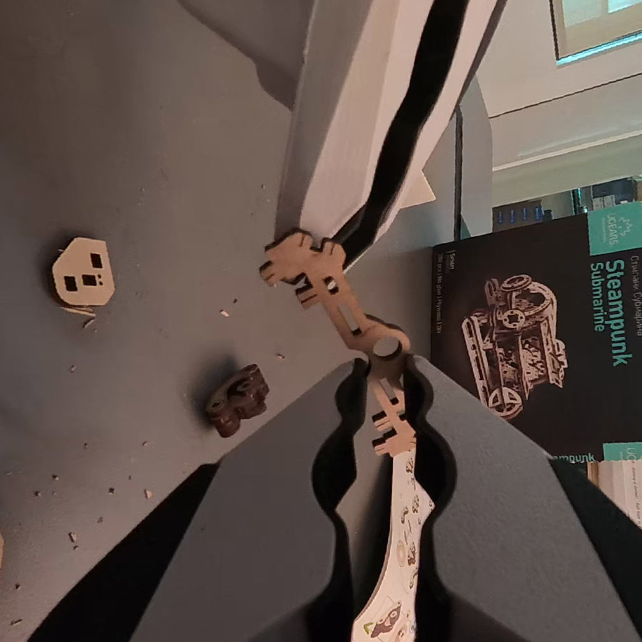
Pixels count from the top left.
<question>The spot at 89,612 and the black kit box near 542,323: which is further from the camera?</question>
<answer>The black kit box near 542,323</answer>
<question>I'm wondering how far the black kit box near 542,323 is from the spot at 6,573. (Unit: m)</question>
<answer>0.364 metres</answer>
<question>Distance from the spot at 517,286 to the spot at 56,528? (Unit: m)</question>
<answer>0.366 metres</answer>
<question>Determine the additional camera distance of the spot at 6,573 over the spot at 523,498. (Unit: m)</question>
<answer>0.050 metres</answer>
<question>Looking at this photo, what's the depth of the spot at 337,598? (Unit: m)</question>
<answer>0.067 metres</answer>
